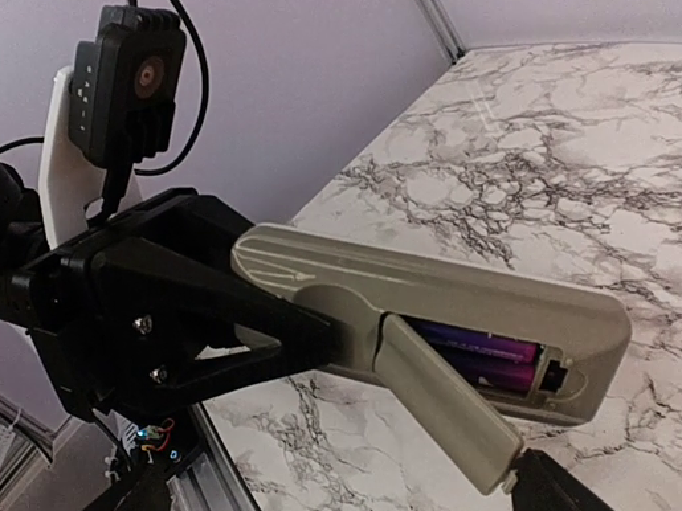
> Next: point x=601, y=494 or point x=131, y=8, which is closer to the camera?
point x=131, y=8
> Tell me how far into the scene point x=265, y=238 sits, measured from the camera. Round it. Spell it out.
fifteen centimetres
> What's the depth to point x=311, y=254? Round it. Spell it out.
fourteen centimetres
